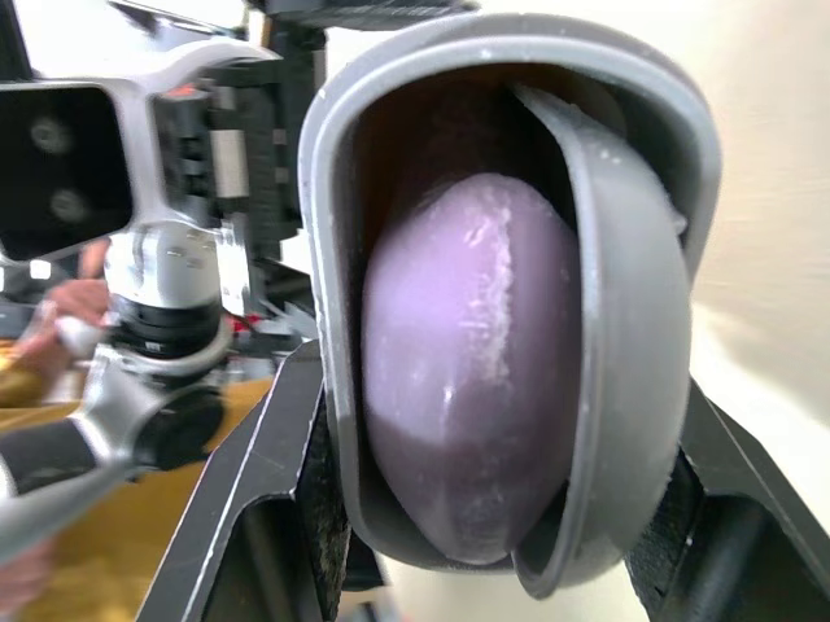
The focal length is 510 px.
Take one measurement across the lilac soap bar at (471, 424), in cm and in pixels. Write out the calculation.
True size: about 4.6 cm
Opposite edges: (471, 175), (471, 563)
Apparent size = 563 - 175 = 388 px
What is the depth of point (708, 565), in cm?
6.1
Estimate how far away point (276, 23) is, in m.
0.143
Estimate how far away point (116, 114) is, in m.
0.139
